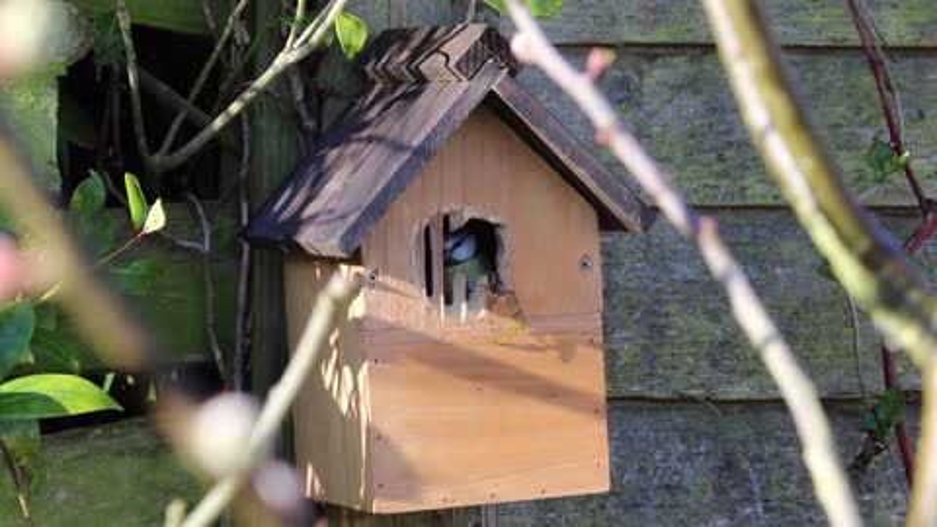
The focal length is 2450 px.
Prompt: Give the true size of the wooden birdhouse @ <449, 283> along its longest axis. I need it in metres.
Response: It's about 0.258 m long.

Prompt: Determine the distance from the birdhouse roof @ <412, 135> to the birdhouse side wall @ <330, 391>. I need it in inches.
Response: 6.1 in

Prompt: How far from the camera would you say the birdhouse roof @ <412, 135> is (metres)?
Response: Its depth is about 1.303 m.

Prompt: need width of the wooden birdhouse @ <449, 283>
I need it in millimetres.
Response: Around 171 mm across.

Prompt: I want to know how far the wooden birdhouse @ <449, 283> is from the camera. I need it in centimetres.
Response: That's 134.0 cm.

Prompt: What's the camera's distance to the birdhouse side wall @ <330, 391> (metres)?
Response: The depth is 1.351 m.

